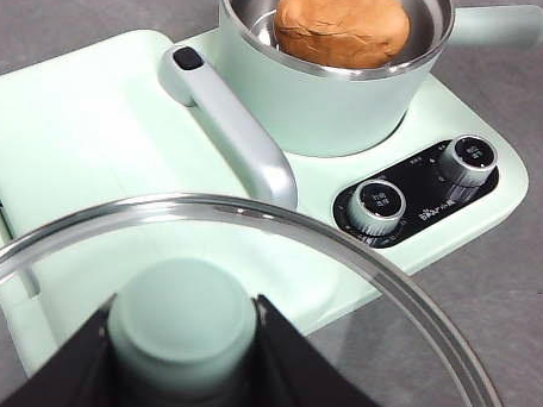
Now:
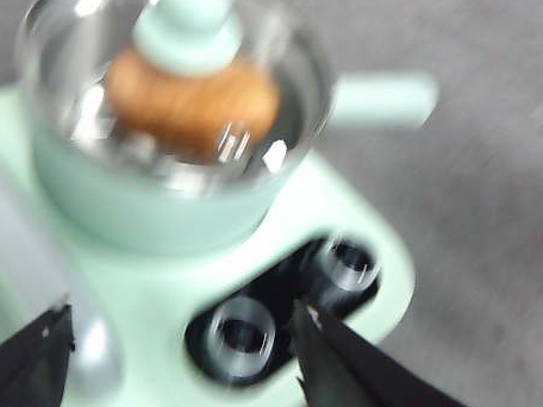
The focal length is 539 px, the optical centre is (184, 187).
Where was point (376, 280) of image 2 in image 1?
[494, 172]
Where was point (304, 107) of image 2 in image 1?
[434, 27]
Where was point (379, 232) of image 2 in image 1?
[499, 139]
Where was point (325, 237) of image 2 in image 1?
[450, 139]
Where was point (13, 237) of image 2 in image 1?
[224, 104]
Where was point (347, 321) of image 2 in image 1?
[466, 200]
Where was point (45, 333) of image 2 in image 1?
on the gripper
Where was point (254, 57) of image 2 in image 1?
out of view
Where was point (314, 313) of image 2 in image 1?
on the gripper
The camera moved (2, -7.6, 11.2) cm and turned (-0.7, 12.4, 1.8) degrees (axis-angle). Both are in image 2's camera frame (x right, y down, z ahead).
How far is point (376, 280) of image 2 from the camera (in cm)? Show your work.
Match in image 1: (494, 172)
Lens distortion: small
Corrected for the turn = (494, 172) rotated by (0.7, -12.4, -1.8) degrees = (353, 160)
Parallax in y = 160 - 280 = -120 px
Pixels from centre = 160 - 187 = -27 px
Depth = (focal length * move down - pixels from centre * move ahead) / parallax = (539 * (-7.6) - (-27) * 11.2) / (-120) = (-4096.4 - (-302.4)) / (-120) = -3794 / (-120) = 31.6 cm
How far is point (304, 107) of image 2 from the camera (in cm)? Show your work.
Match in image 1: (434, 27)
Lens distortion: small
Corrected for the turn = (434, 27) rotated by (0.7, -12.4, -1.8) degrees = (299, 26)
Parallax in y = 26 - 107 = -81 px
Pixels from centre = 26 - 187 = -161 px
Depth = (focal length * move down - pixels from centre * move ahead) / parallax = (539 * (-7.6) - (-161) * 11.2) / (-81) = (-4096.4 - (-1803.2)) / (-81) = -2293.2 / (-81) = 28.3 cm
